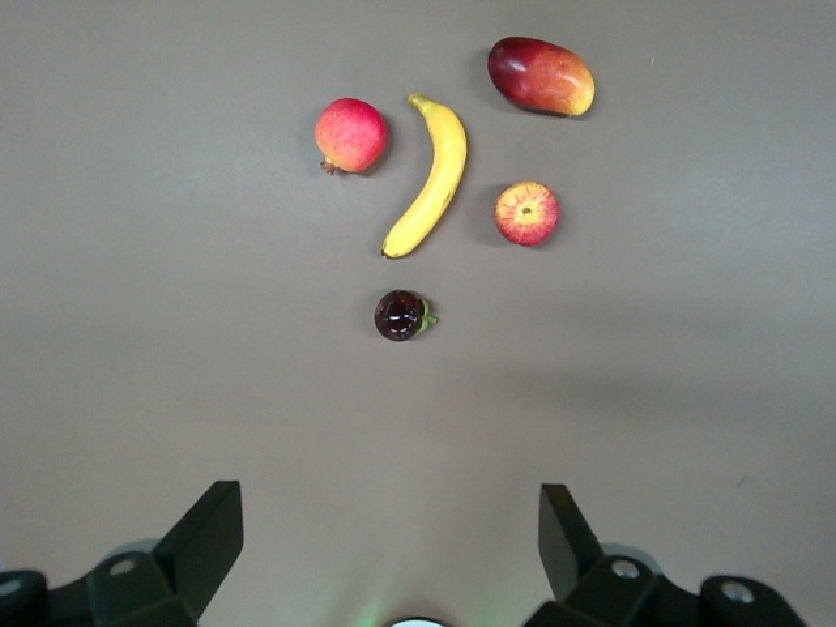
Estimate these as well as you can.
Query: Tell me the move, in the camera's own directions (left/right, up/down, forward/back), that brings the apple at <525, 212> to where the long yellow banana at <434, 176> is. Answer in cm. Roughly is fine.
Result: Left 10 cm, then up 5 cm, then forward 3 cm.
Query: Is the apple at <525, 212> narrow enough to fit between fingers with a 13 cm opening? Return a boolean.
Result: True
